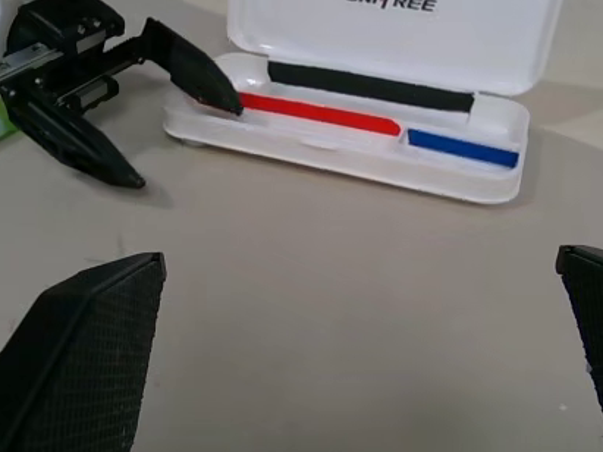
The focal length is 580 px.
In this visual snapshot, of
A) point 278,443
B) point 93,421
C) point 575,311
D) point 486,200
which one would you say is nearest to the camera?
point 93,421

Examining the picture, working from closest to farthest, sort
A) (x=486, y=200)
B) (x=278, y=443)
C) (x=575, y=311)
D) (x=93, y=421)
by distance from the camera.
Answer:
1. (x=93, y=421)
2. (x=575, y=311)
3. (x=278, y=443)
4. (x=486, y=200)

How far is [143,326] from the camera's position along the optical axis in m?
0.092

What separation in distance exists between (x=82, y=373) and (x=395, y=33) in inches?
12.55

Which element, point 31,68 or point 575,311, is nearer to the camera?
point 575,311

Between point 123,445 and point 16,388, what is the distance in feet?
0.079

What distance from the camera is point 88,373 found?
7.1cm

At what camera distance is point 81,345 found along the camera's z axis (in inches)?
2.73

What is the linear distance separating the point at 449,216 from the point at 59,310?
9.46 inches

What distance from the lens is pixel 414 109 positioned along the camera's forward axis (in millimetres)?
359

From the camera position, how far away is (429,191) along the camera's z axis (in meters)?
0.297

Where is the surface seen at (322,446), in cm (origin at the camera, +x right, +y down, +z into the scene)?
(0.7, 7.4, 19.2)

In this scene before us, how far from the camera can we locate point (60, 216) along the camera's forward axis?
29.7cm

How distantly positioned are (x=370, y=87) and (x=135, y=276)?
0.300 m

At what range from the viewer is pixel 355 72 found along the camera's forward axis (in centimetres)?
36.6

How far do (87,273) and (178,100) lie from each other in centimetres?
27.5

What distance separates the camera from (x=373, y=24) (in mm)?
348

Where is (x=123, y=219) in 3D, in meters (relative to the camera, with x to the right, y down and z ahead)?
(-0.089, -0.003, 0.292)

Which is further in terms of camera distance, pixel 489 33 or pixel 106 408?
pixel 489 33

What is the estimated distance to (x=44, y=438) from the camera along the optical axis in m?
0.061

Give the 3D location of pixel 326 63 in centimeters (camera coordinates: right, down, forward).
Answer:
(1.6, -10.5, 37.1)

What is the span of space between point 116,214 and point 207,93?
9.0cm
